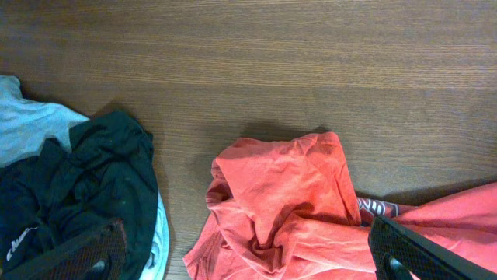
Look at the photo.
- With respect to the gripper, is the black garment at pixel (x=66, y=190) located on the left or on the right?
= left
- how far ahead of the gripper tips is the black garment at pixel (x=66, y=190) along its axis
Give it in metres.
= 0.19
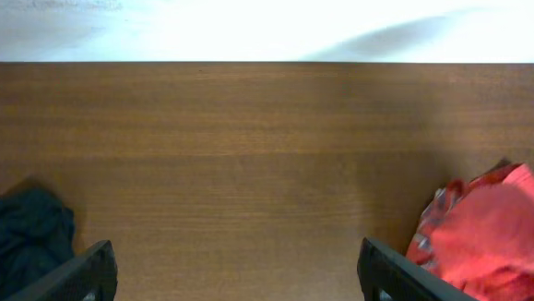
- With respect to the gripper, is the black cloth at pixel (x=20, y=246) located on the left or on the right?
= left
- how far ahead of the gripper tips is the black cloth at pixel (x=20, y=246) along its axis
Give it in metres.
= 0.20
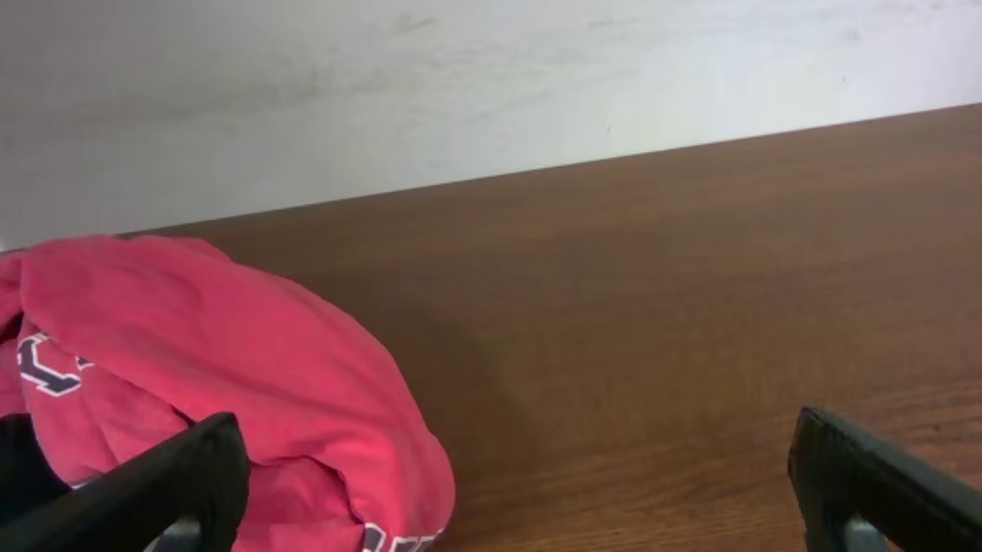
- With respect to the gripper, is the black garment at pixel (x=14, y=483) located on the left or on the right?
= left
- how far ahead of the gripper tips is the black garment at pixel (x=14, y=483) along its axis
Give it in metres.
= 0.10
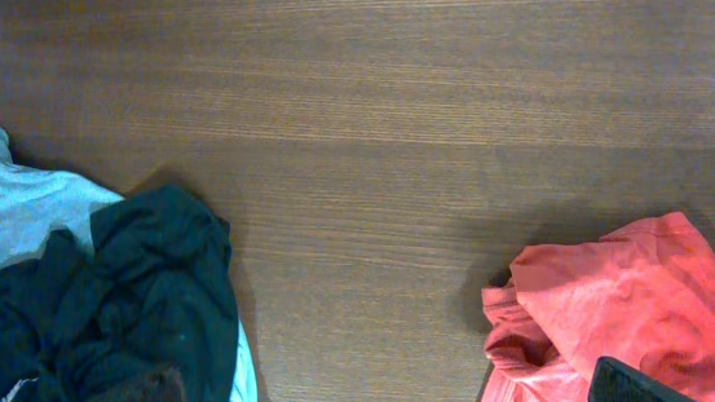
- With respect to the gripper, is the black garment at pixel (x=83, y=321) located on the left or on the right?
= left
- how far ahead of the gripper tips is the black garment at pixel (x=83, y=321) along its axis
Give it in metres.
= 0.19
